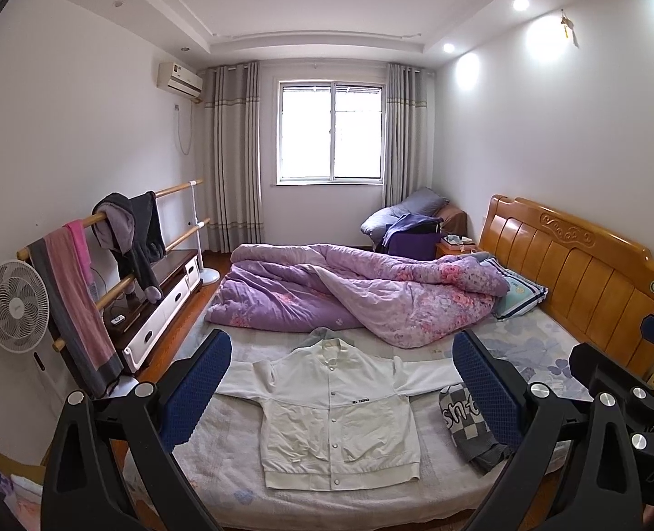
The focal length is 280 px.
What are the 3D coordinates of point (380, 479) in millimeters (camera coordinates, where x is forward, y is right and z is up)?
(603, 139, -606)

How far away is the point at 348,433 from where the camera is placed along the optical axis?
768 mm

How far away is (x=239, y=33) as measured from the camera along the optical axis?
6.732 ft

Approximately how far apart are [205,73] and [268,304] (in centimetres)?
323.8

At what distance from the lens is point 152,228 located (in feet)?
5.964

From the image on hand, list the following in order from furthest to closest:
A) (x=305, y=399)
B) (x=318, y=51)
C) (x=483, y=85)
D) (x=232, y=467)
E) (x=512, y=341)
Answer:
(x=318, y=51) → (x=483, y=85) → (x=512, y=341) → (x=305, y=399) → (x=232, y=467)

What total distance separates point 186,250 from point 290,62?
2.635 meters

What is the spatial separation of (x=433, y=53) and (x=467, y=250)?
224.7cm

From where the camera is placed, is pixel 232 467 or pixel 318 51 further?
pixel 318 51

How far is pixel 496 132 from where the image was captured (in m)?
1.896

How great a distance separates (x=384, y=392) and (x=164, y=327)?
1745mm

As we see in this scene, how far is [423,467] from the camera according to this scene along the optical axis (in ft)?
2.046

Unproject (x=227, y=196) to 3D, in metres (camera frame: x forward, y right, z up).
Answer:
(3.352, -1.295, 0.876)

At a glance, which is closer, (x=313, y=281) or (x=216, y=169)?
(x=313, y=281)

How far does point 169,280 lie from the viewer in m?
2.052

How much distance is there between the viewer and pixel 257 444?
71.7 cm

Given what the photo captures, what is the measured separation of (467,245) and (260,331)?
2016 mm

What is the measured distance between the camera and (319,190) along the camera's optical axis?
11.453 ft

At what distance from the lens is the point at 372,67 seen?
115.02 inches

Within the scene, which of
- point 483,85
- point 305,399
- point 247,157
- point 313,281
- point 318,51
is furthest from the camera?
point 247,157

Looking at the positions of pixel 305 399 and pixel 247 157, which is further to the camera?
pixel 247 157

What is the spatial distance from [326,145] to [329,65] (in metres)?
1.112

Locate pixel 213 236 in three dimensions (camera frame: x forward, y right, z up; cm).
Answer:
(353.0, -153.6, 37.9)
